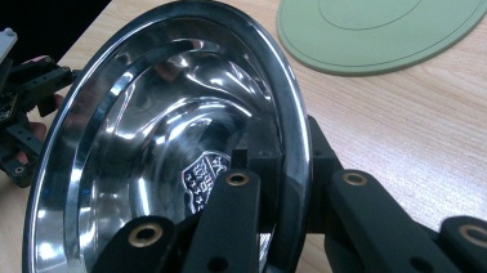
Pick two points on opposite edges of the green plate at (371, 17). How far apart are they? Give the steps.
Real span ≈ 14.9 cm
Opposite edges: (277, 19), (479, 19)
Apparent span = 479 − 277 = 202 px
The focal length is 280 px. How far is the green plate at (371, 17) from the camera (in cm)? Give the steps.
Depth = focal length × real span / apparent span = 280 × 14.9 / 202 = 20.7 cm
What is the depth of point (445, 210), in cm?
14.1
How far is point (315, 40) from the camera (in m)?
0.23
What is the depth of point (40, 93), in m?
0.28
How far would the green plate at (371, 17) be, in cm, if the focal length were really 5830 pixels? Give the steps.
Depth = focal length × real span / apparent span = 5830 × 14.9 / 202 = 430.0 cm
